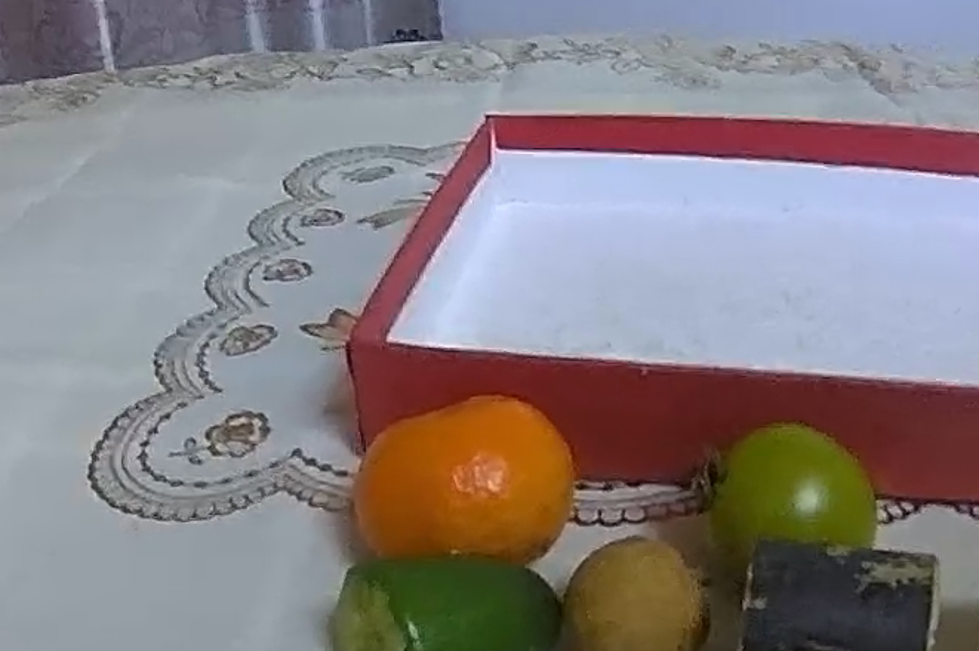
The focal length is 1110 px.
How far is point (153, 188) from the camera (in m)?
0.455
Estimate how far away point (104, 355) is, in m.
0.323
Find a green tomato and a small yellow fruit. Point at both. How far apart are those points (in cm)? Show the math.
Green tomato: at (782, 480), depth ≈ 21.1 cm
Small yellow fruit: at (634, 601), depth ≈ 19.3 cm
Offset across the image ≈ 3.7 cm
Depth offset = 21.1 - 19.3 = 1.8 cm
Total distance = sqrt(offset across the image^2 + depth offset^2) = sqrt(3.7^2 + 1.8^2) = 4.1 cm
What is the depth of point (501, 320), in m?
0.328
